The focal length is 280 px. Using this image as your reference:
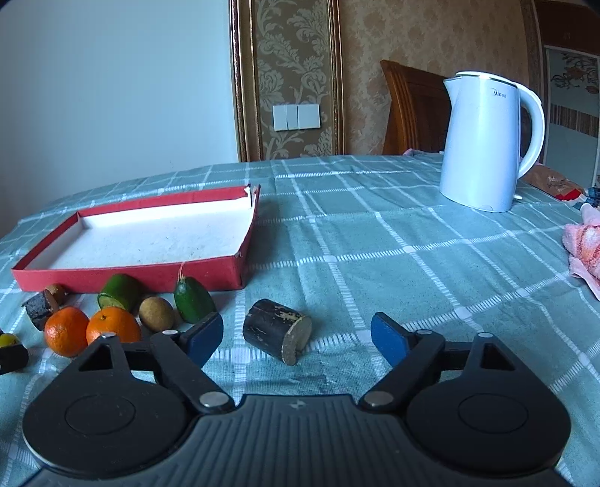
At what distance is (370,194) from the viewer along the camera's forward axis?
43.7 centimetres

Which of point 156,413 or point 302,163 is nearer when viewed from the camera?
point 156,413

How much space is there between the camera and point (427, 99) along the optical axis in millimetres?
1026

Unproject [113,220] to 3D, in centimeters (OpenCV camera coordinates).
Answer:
(-29.0, -4.5, 37.5)

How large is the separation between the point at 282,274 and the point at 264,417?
20.7 cm

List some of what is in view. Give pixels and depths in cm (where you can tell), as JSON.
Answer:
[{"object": "brown fruit", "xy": [157, 314], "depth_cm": 18.5}, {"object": "pink cloth", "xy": [583, 247]}, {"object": "white electric kettle", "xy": [487, 144], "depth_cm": 34.8}]

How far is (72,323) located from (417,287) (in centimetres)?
28.9

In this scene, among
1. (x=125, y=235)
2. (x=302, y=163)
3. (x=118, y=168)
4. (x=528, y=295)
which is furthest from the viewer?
(x=118, y=168)

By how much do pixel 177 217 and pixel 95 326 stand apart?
0.820ft

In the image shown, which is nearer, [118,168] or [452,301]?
[452,301]

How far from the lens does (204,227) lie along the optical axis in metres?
0.345

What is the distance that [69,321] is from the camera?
0.156m

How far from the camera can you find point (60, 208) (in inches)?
19.05

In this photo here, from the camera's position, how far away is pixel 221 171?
609mm

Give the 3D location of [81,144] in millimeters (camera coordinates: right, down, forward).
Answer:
(-724, -353, 685)

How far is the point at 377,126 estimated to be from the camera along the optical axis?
1.088 m

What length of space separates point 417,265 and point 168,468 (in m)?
0.269

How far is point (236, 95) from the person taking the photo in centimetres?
76.2
